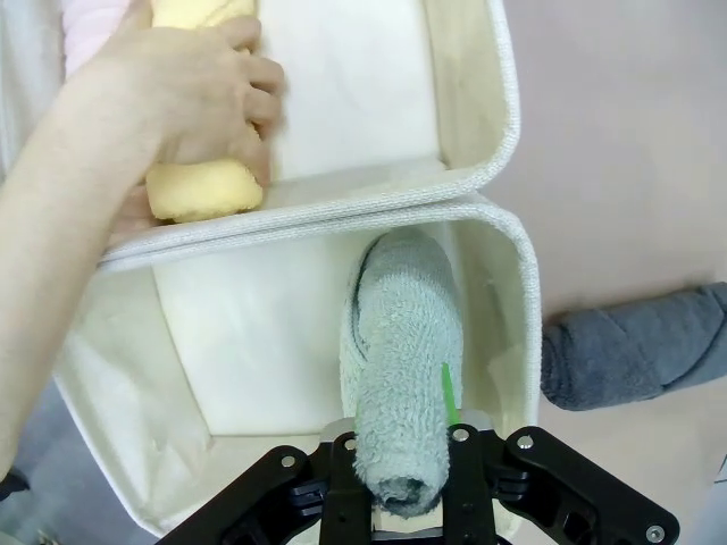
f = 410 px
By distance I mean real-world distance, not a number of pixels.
I'd like to know the distance between the spot at 114,58 and the spot at 283,28.
6.2 inches.
The spot at 283,28 is how far from the camera?
10.2 inches.
What's the z-distance of the spot at 232,520 from the camera?
3.0 inches.
Quick sanity check: the spot at 114,58 more than 10 inches out from the camera? Return a boolean.
False
Which is at less depth: the spot at 209,204 or the spot at 256,409?
The spot at 209,204.
what depth is the spot at 50,324 at
6.0 inches.
